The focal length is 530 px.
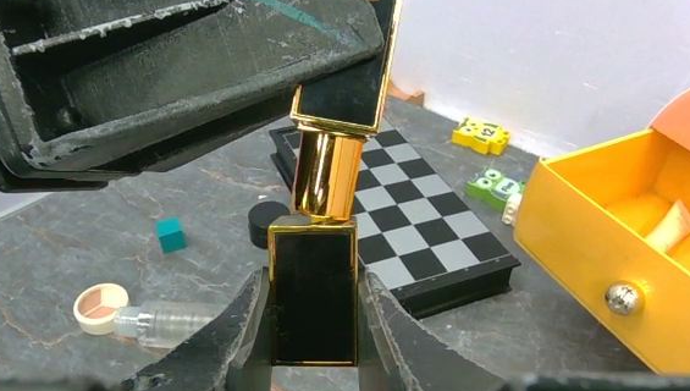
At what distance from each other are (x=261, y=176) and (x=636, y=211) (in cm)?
41.4

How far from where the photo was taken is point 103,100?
122 millimetres

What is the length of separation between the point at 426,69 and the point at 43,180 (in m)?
0.75

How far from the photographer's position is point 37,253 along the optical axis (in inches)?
21.49

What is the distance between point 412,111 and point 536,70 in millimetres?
185

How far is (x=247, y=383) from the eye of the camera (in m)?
0.08

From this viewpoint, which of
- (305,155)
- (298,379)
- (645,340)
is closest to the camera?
(305,155)

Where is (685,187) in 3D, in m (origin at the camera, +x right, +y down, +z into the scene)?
(0.293, -0.006, 0.466)

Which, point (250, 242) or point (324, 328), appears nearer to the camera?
point (324, 328)

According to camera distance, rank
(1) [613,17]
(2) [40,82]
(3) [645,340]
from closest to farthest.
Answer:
(2) [40,82] < (3) [645,340] < (1) [613,17]

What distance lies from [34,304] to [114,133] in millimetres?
468

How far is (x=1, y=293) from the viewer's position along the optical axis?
1.639 ft

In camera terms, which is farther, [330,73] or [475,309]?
[475,309]

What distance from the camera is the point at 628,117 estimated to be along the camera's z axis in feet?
2.17

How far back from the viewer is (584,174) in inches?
17.17

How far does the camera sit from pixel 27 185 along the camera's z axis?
12.6 cm

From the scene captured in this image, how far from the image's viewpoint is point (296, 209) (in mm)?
140

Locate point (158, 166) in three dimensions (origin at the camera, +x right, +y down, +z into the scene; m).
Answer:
(-0.058, -0.009, 0.163)

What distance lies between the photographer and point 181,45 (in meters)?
0.12

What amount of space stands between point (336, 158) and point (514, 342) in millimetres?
407

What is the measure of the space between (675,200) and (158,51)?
49.5cm

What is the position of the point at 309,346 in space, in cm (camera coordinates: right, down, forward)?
(-0.9, 3.9, 13.4)

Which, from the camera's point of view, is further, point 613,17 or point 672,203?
point 613,17
